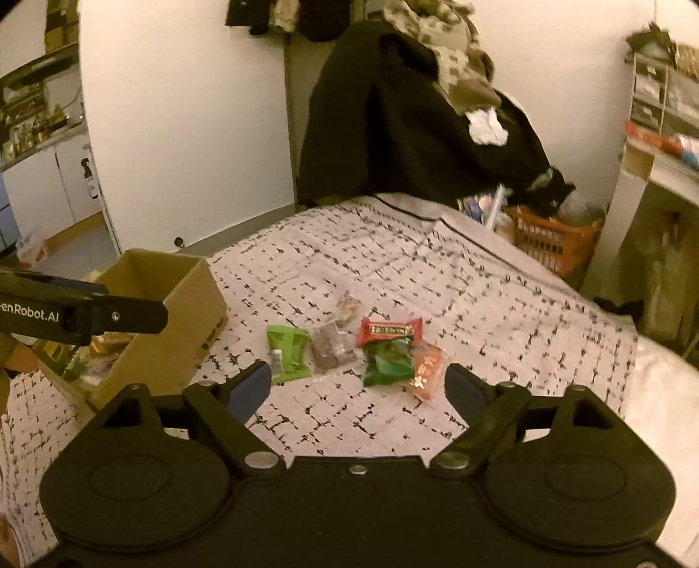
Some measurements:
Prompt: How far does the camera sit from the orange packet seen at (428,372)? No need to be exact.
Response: ~30 cm

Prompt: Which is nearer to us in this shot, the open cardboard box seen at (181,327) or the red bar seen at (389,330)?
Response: the open cardboard box

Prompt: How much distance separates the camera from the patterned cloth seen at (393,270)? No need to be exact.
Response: ~44 cm

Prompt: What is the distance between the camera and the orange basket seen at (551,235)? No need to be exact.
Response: ~42 cm

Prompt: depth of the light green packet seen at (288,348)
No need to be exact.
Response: ~33 cm

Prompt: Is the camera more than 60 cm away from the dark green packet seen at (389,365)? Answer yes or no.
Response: no

